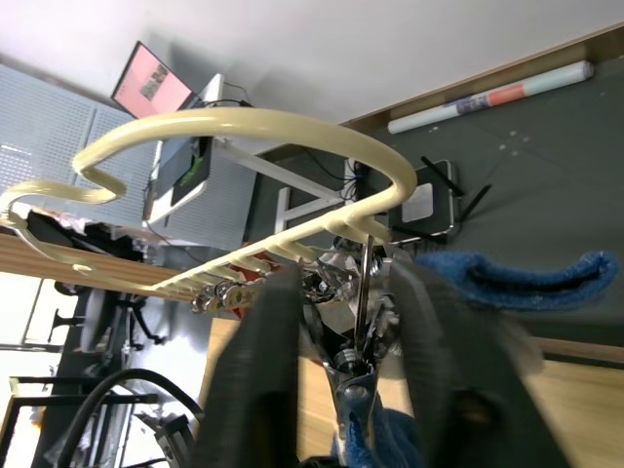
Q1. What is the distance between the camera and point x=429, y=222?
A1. 109.0 centimetres.

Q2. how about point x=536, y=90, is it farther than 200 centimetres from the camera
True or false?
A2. False.

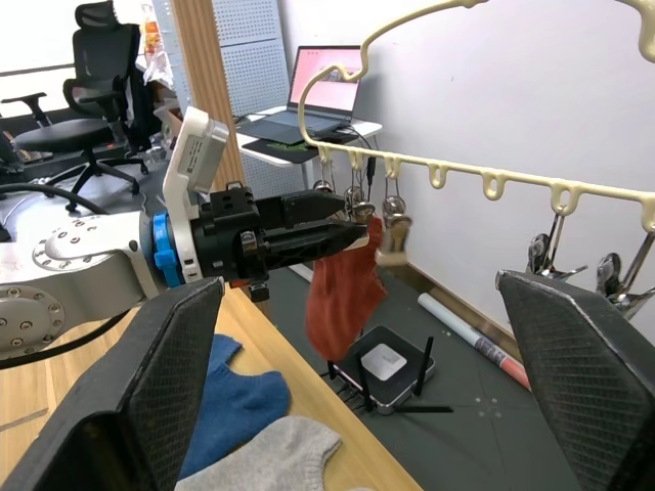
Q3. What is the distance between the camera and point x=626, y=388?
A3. 6.1 centimetres.

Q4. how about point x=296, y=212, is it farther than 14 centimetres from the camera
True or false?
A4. True.

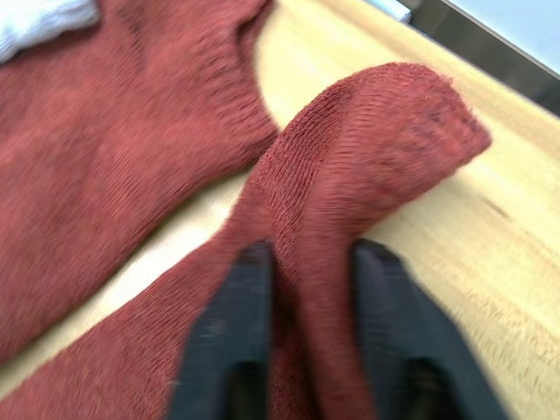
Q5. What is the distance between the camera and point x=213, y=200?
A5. 12.6 centimetres.

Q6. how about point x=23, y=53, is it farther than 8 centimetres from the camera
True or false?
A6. True.

